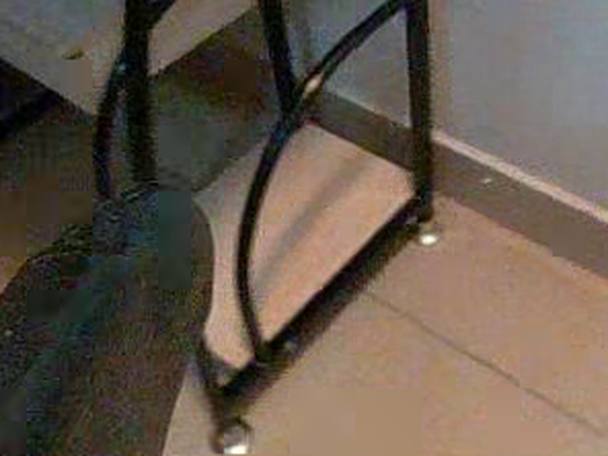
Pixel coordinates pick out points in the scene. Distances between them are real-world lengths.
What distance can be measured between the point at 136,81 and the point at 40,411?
0.616 metres

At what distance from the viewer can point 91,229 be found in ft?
0.275

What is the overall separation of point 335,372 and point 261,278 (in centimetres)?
14.1

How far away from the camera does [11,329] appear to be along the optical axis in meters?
0.072

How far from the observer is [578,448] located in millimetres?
888

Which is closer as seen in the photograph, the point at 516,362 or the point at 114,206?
the point at 114,206

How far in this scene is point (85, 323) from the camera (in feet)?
0.236

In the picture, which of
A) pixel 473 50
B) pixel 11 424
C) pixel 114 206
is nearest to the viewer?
pixel 11 424

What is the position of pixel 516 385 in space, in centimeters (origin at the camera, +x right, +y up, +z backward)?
(24.4, -17.9, -94.7)

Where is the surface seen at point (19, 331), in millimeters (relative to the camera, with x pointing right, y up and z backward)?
(-23, -8, -72)

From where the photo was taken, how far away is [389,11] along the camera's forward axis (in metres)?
0.792

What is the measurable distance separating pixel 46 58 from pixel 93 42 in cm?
6.4

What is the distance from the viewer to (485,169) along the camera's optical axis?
1035mm

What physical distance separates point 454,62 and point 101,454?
0.929m

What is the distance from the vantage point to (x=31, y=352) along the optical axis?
70 mm

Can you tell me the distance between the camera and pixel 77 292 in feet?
0.246

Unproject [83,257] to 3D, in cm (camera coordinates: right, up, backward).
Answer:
(-2.0, -0.2, -7.9)

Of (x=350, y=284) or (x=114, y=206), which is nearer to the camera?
(x=114, y=206)

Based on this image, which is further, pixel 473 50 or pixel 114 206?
pixel 473 50

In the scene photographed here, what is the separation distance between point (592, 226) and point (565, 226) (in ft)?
0.135

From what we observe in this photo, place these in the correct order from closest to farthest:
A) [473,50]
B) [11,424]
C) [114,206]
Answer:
1. [11,424]
2. [114,206]
3. [473,50]

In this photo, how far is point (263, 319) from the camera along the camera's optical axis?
3.163 ft

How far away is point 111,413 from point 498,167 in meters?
0.985
